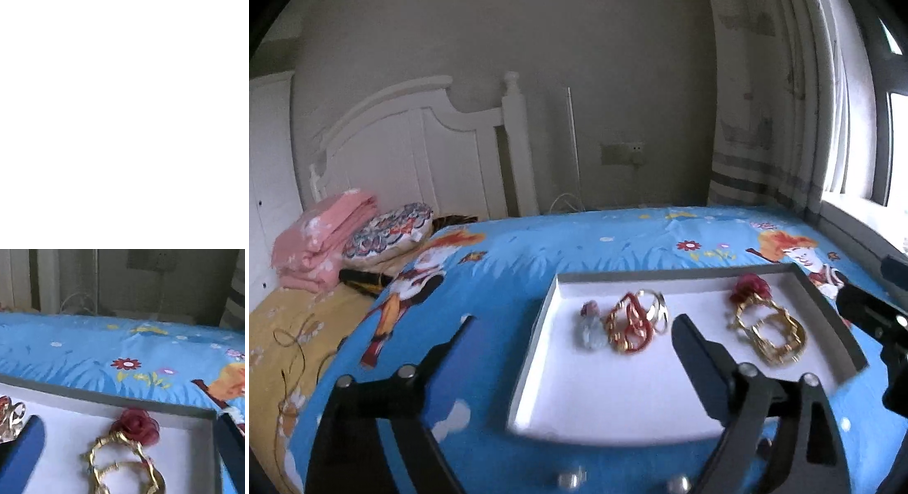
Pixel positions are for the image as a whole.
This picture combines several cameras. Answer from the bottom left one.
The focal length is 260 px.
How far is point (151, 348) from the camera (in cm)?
41.8
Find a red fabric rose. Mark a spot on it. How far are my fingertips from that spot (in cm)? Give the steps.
Where the fingertips would meet: pixel (132, 423), depth ≈ 12.9 cm
Red fabric rose: pixel (137, 424), depth ≈ 23.1 cm
Forward = object depth − fingertip depth = 23.1 − 12.9 = 10.2 cm
Right of the fingertips ≈ 0.5 cm
Down from the fingertips ≈ 3.0 cm
Straight-line distance = √(forward² + right² + down²) = √(10.2² + 0.5² + 3.0²) = 10.6 cm
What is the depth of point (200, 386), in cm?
33.4
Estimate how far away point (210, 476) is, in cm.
19.4
